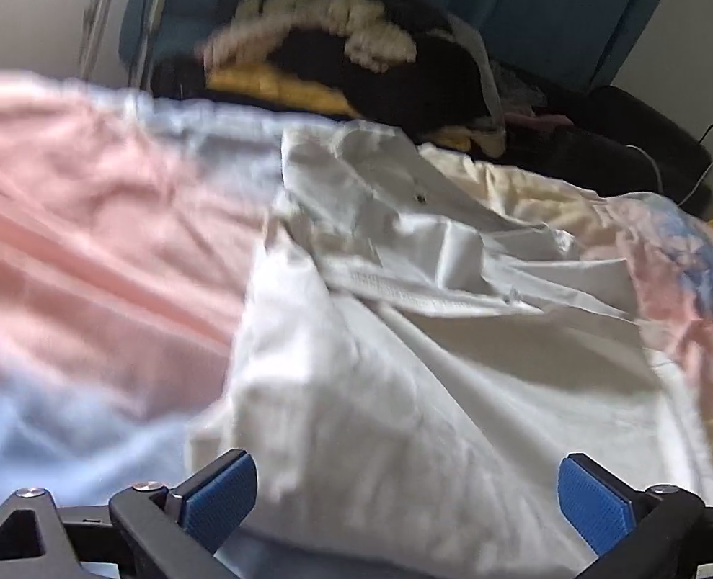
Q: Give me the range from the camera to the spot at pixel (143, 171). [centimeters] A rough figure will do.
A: 39
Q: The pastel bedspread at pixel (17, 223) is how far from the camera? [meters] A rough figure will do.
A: 0.29
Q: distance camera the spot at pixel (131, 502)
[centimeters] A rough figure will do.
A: 9
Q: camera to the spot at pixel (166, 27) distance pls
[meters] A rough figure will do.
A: 1.20
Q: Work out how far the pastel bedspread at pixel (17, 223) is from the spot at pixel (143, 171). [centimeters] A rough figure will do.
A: 12
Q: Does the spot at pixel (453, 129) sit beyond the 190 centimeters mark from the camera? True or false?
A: false
